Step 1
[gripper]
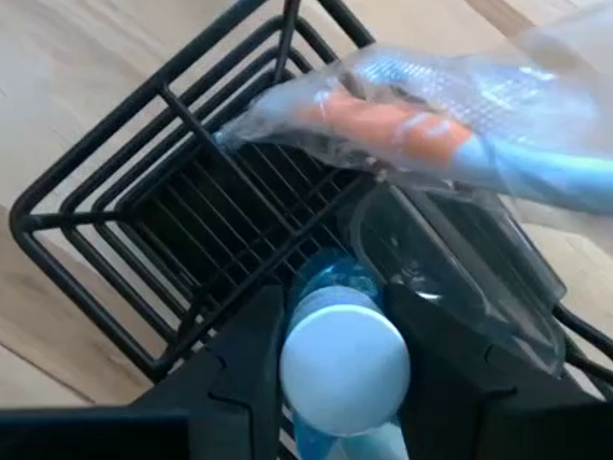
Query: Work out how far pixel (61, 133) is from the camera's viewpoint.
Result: 17.4 cm.
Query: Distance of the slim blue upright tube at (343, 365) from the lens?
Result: Close to 8.1 cm.
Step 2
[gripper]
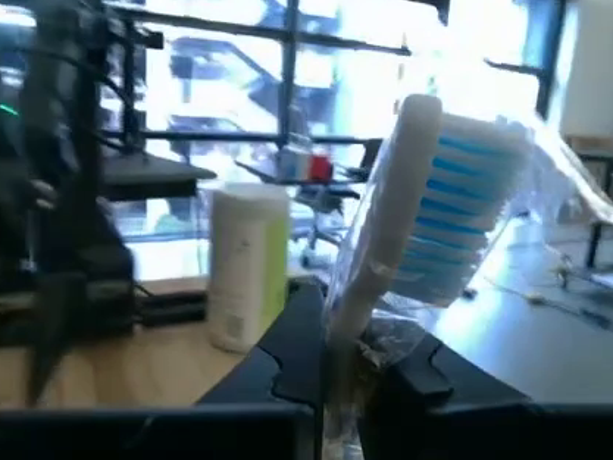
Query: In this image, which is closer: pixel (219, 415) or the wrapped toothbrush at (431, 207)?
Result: Looks like pixel (219, 415).
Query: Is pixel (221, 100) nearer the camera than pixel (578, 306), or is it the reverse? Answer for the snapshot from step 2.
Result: Pixel (578, 306), by the look of it.
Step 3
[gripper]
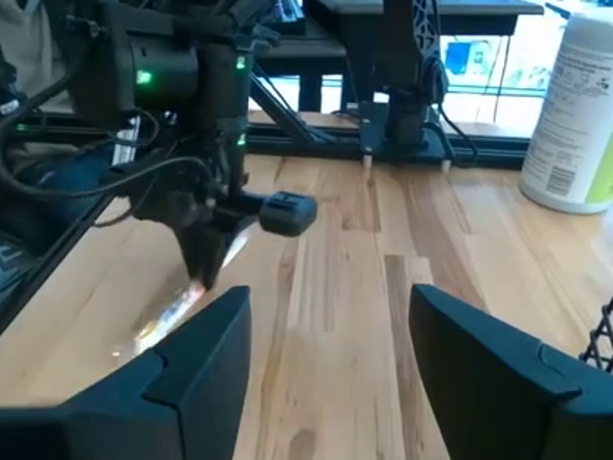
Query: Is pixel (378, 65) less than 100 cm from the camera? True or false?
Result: True.
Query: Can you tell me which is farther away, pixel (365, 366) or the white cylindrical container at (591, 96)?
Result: The farther one is the white cylindrical container at (591, 96).
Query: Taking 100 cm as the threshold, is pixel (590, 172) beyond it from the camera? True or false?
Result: False.
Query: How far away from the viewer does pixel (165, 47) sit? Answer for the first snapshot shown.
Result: About 17.7 cm from the camera.
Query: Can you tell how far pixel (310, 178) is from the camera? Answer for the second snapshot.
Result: About 247.8 cm from the camera.
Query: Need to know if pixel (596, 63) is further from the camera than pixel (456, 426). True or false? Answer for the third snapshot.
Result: True.
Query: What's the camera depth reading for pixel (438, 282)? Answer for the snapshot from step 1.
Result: The camera is 17.1 cm from pixel (438, 282).
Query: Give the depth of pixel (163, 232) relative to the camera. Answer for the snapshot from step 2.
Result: Somewhere near 334.6 cm.
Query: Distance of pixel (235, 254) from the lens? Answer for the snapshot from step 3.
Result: 47.3 cm from the camera.
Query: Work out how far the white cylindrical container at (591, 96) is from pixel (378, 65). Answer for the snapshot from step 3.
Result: About 24.0 cm, straight-line.
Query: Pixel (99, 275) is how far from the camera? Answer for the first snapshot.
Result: The depth is 17.9 cm.
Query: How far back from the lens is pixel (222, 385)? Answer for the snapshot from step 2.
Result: Looks like 6.3 cm.
